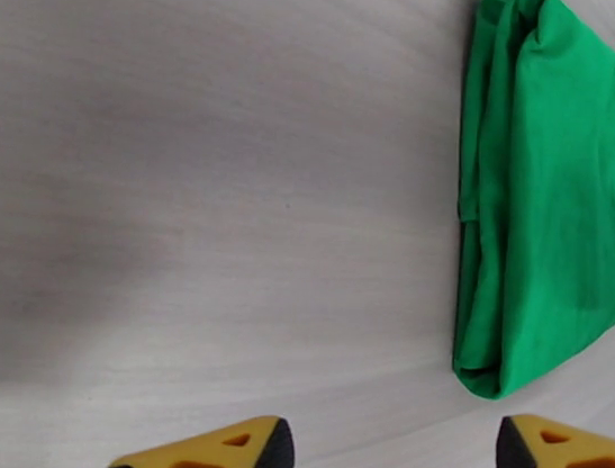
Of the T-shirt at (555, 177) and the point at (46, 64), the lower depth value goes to the point at (46, 64).
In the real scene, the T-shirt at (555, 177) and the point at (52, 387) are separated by 10 inches, point to point.
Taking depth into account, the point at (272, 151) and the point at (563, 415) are 13 inches apart.
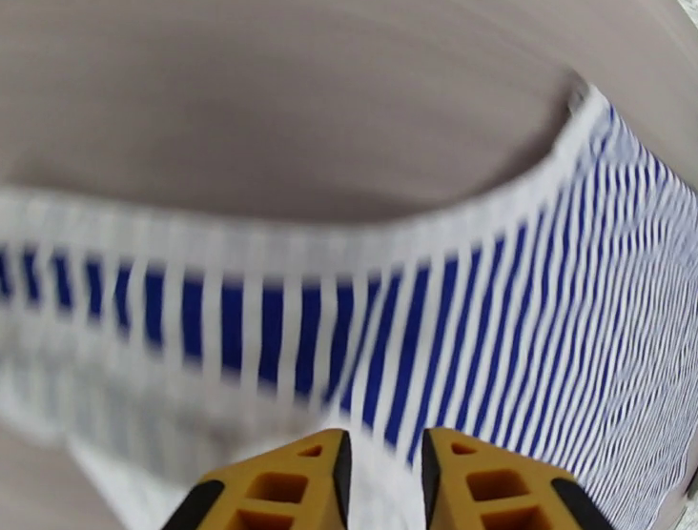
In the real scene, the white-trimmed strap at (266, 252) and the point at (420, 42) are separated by 3 inches, point to point.
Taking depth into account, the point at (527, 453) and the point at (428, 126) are 5 inches apart.
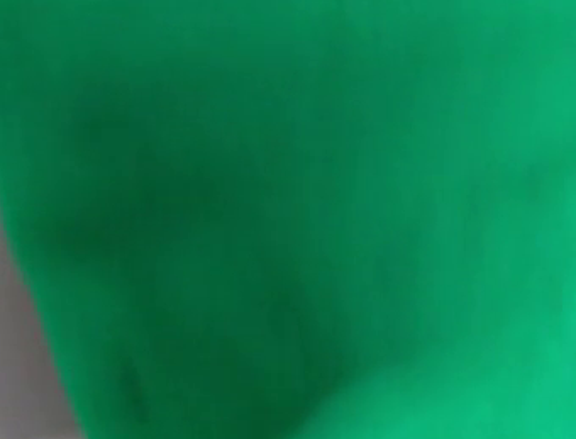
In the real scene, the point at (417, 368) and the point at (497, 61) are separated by 2 inches, point to point.
